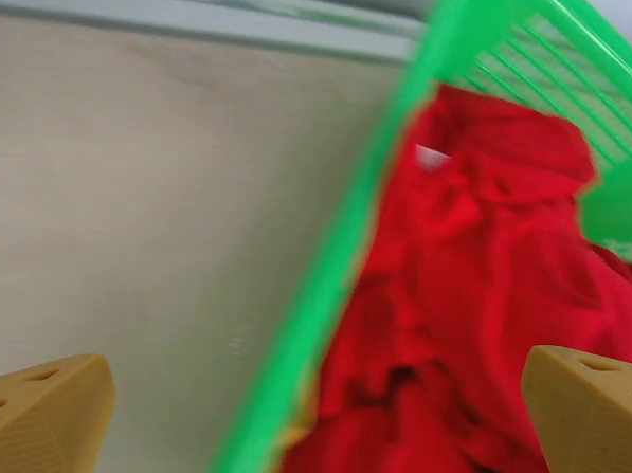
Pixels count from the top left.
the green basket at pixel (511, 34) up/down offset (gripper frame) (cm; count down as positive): -6.2
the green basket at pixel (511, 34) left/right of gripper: right
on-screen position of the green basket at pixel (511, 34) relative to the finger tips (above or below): above
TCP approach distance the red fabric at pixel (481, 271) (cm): 7.0
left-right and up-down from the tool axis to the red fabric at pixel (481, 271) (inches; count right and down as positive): (+2.7, +0.8)
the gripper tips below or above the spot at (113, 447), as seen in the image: above
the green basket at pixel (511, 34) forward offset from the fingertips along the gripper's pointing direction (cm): 21.5
